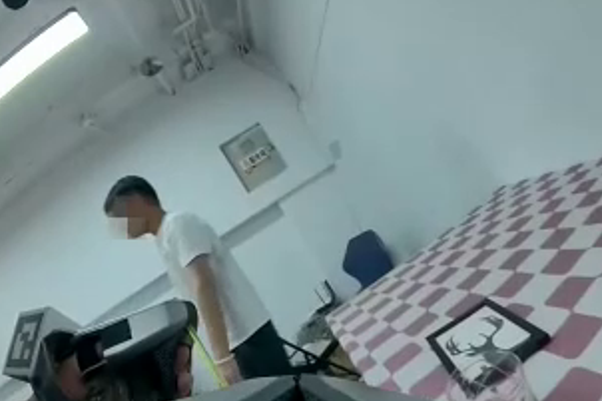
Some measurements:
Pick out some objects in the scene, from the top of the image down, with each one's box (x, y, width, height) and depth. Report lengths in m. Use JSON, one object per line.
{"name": "framed wall picture", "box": [221, 124, 64, 68], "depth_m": 2.879}
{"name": "blue chair", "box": [343, 229, 52, 60], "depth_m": 2.266}
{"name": "framed wall picture", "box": [427, 299, 123, 94], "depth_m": 0.444}

